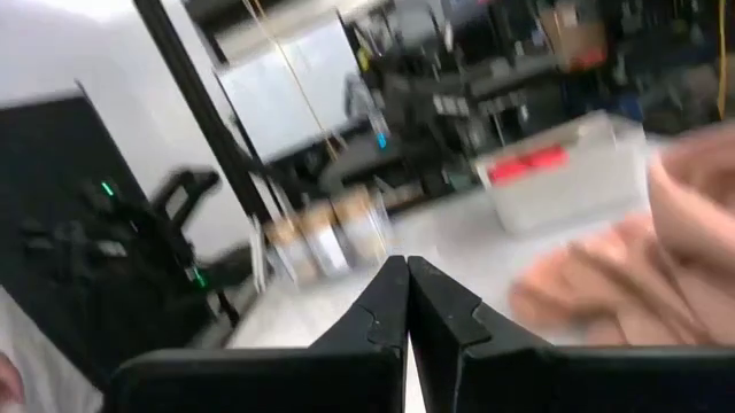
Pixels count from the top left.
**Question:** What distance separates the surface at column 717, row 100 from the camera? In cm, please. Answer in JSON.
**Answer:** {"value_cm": 261.4}

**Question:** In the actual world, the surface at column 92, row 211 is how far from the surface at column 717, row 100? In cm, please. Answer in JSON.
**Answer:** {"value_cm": 359.9}

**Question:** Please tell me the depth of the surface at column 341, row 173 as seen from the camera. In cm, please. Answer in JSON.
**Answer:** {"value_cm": 115.5}

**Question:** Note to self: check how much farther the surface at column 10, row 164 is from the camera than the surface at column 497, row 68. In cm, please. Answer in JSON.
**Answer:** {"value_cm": 30.7}

